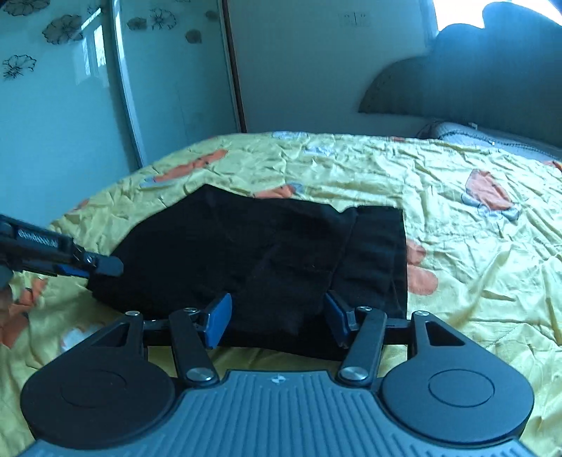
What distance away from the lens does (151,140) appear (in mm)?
1004

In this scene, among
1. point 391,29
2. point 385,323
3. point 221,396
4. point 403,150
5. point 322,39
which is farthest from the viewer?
point 322,39

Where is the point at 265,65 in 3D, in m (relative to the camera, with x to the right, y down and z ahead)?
(-0.080, -0.947, 1.231)

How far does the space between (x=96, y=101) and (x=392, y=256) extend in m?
1.101

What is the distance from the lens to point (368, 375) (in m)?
0.057

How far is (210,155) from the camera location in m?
0.662

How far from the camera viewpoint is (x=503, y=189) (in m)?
0.328

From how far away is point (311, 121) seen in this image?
1.293m

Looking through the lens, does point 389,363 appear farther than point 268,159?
No

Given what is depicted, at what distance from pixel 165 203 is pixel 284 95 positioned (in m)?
1.121

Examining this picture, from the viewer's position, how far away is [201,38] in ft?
3.516

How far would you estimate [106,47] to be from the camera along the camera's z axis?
651 millimetres

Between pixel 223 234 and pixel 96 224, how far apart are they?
0.311m

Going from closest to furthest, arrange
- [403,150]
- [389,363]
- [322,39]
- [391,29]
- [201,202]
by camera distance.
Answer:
[389,363], [201,202], [403,150], [391,29], [322,39]

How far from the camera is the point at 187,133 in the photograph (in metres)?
1.189

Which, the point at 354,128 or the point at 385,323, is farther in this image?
the point at 354,128

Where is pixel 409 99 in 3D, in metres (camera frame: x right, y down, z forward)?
(0.596, -0.630, 0.978)

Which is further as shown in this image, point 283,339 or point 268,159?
point 268,159

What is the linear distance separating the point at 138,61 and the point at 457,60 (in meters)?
1.385

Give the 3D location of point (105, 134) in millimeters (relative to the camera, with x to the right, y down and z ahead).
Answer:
(-695, -410, 818)

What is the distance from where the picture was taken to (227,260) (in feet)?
0.727

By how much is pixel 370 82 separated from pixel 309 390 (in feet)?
4.332

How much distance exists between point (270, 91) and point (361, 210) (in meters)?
1.320
